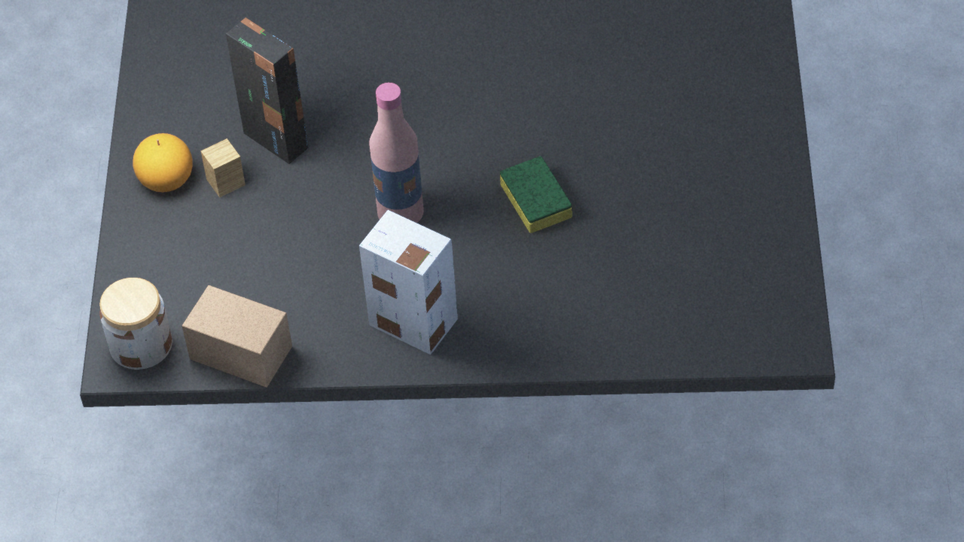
### Depth reading at the jar located at (135, 324)? Say it as you would aloud.
nine feet

### Depth reading at the box located at (237, 336)? Say it as you would aloud.
nine feet

### Depth reading at point (178, 98)? Say it as you would aloud.
ten feet

### Depth reading at point (93, 138)? Say it as you would aloud.
thirteen feet

### Depth reading at the bottle located at (395, 158)? Say it as you would aloud.
nine feet

### Depth reading at point (227, 306)? Say it as you would aloud.
nine feet

### Find the distance between the box located at (237, 336) and the bottle located at (395, 158). Say it as you would aloud.
one foot

### is the camera less than 19 feet away from point (627, 455)
True or false?
true

